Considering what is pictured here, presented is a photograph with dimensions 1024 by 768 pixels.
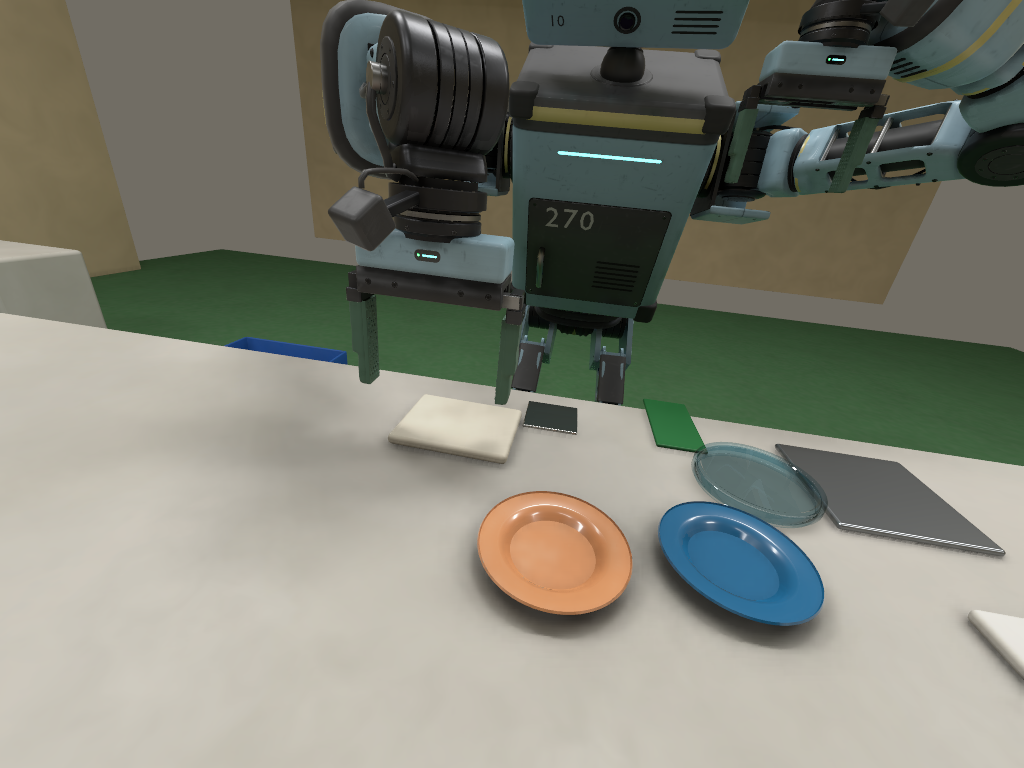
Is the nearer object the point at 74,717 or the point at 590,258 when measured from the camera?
the point at 74,717

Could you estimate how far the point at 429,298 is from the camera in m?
0.307

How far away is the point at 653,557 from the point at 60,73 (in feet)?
17.297

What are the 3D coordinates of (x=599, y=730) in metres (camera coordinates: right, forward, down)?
(0.040, 0.187, 0.157)

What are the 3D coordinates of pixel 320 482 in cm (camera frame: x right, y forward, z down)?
(-14.8, 31.9, 7.6)

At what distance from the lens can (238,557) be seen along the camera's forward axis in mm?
251

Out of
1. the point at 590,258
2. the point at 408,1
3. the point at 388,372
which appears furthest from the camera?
the point at 408,1

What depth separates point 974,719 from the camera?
0.675ft

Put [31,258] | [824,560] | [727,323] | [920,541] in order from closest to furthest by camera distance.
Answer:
[824,560], [920,541], [31,258], [727,323]

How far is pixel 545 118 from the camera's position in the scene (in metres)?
0.659

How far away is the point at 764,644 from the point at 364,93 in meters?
0.416

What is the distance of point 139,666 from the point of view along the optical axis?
0.193m

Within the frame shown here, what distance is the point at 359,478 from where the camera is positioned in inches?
12.87

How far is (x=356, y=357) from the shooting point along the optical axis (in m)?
2.550

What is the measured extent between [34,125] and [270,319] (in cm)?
232.0

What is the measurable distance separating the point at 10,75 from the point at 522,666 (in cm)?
505.2

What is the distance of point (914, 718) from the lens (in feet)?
0.668

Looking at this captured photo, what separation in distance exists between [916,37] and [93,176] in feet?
17.159

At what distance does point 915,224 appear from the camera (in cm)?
565.5

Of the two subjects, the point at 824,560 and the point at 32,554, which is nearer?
the point at 32,554

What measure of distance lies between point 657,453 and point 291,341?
280.2cm

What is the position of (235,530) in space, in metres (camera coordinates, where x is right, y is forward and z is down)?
(-0.181, 0.270, 0.096)

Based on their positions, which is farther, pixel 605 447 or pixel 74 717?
pixel 605 447
